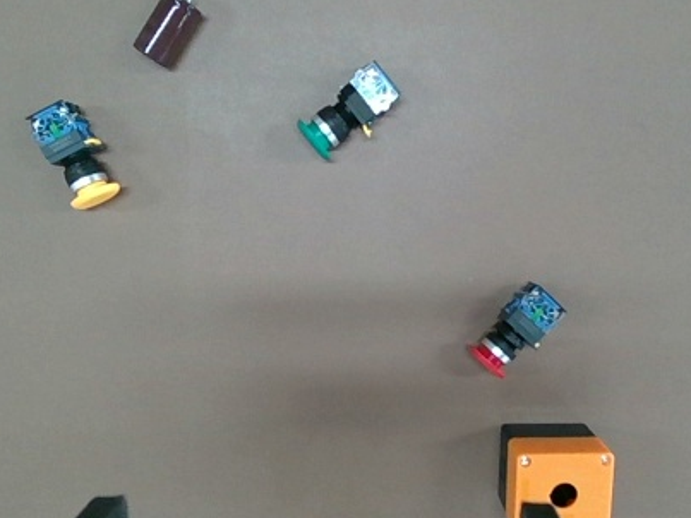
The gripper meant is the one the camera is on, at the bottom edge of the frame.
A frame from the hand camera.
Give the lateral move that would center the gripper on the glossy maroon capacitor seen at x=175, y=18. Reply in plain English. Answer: Probably 13.4 cm left.
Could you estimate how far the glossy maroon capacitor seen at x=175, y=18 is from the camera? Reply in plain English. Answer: Close to 49.6 cm.
